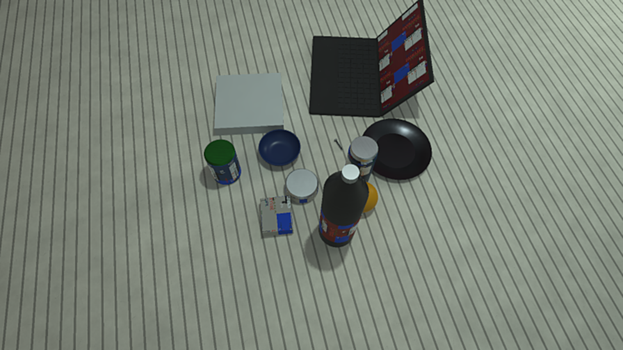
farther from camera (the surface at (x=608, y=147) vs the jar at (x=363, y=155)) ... The surface at (x=608, y=147).
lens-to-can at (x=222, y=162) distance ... 89.1 centimetres.
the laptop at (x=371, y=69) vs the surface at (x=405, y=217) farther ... The laptop at (x=371, y=69).
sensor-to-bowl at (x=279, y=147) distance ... 103.5 centimetres.
